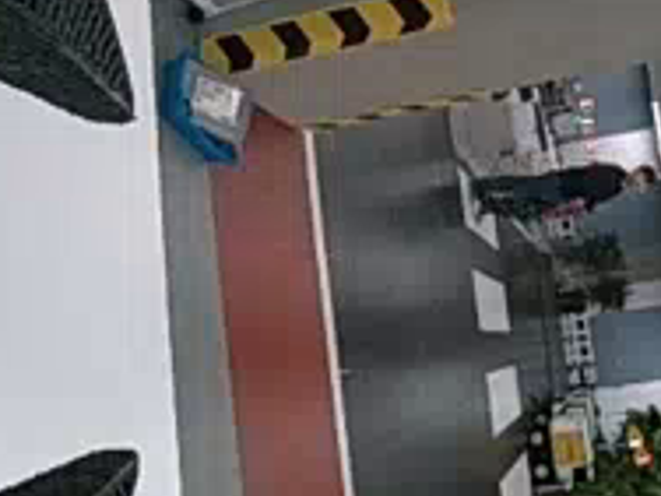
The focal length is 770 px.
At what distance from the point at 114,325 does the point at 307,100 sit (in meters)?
2.43

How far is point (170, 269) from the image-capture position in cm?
211.4

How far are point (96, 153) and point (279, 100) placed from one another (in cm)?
236.3

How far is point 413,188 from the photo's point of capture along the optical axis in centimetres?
509.0

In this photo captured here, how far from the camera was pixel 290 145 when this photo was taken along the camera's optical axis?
10.169 ft

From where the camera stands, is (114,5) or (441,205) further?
(441,205)

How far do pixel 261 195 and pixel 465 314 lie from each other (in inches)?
146.27

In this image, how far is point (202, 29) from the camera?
247.2 centimetres

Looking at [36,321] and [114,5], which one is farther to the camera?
[114,5]

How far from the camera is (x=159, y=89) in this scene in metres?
2.24

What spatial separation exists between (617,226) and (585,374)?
8.557 feet

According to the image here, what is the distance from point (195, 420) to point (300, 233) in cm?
111.3

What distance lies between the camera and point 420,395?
4.38 m

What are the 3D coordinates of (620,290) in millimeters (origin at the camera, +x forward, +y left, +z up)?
(11811, -4686, -676)

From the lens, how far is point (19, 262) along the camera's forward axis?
0.45 m

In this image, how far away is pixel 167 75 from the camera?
2.25 metres

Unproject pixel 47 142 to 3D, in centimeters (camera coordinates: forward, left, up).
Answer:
(49.0, 16.9, 6.3)

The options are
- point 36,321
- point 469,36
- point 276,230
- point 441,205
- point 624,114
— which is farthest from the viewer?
point 624,114

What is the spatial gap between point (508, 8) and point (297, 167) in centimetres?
117.4

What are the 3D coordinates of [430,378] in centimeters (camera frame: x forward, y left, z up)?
(469.4, -63.5, -81.2)

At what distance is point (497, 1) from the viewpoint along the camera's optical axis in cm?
219.4

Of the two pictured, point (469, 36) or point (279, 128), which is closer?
point (469, 36)

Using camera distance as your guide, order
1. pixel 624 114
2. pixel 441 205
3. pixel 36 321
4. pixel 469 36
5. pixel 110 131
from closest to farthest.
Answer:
pixel 36 321 → pixel 110 131 → pixel 469 36 → pixel 441 205 → pixel 624 114
